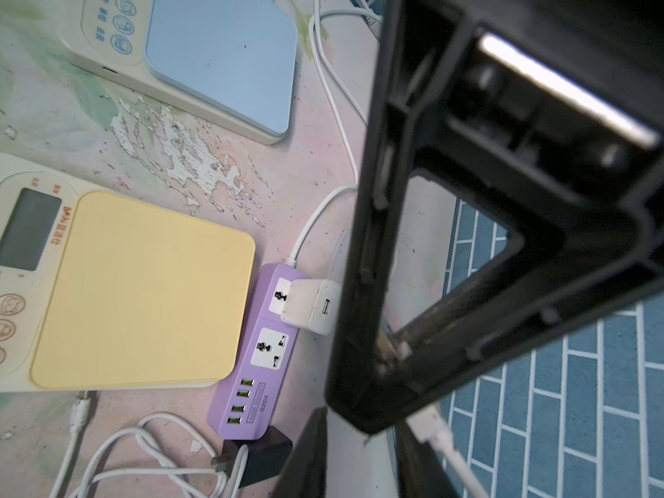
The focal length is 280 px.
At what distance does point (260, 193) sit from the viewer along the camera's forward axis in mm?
330

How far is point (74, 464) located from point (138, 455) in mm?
40

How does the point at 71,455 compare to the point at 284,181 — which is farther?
the point at 284,181

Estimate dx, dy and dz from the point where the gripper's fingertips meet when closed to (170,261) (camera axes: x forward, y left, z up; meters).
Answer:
(0.145, 0.138, 0.043)

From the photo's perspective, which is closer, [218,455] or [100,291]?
[100,291]

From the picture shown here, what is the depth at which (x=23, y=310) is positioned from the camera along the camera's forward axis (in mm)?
195

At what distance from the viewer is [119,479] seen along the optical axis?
0.234 meters

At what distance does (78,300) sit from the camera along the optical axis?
0.674 ft

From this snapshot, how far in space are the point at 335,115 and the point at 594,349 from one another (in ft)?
1.618

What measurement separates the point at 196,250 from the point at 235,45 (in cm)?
18.9

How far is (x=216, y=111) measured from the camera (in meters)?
0.280

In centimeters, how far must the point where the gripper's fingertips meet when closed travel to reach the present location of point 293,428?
29.5

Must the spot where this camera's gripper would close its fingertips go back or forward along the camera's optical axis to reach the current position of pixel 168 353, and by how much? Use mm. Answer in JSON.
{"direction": "forward", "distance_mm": 138}

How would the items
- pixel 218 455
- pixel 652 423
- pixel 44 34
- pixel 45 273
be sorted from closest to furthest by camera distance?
pixel 45 273 < pixel 44 34 < pixel 218 455 < pixel 652 423

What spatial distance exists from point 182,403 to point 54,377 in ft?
0.327

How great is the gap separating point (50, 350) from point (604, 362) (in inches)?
23.66

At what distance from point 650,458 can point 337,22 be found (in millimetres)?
677

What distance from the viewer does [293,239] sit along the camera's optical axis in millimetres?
355

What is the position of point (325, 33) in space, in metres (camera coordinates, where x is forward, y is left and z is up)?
(0.407, 0.007, 0.284)

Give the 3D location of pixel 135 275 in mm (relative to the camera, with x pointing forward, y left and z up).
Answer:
(224, 147, -19)

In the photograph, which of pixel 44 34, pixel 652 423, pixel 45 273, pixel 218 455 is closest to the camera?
pixel 45 273

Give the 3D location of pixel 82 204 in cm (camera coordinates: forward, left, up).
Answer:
(20.9, 17.1, 2.8)

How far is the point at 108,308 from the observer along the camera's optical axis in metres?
0.213

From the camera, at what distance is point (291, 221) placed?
1.167ft

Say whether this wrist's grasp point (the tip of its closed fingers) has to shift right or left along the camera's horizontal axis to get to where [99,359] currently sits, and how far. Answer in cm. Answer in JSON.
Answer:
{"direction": "left", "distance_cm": 17.0}

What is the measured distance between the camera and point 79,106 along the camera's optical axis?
236 millimetres

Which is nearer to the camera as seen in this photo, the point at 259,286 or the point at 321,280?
the point at 321,280
